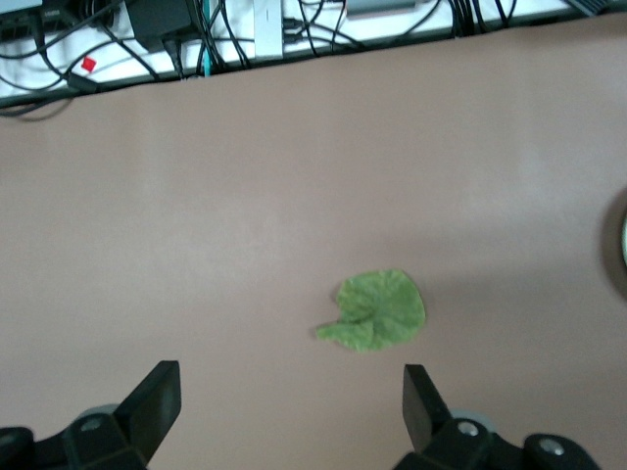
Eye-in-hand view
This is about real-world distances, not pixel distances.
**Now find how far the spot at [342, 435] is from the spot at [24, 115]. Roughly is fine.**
Roughly 63cm

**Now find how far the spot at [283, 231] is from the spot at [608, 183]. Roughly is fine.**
Roughly 44cm

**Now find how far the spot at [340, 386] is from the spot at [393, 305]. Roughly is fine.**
Roughly 13cm

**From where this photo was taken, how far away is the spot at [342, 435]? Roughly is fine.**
Roughly 50cm

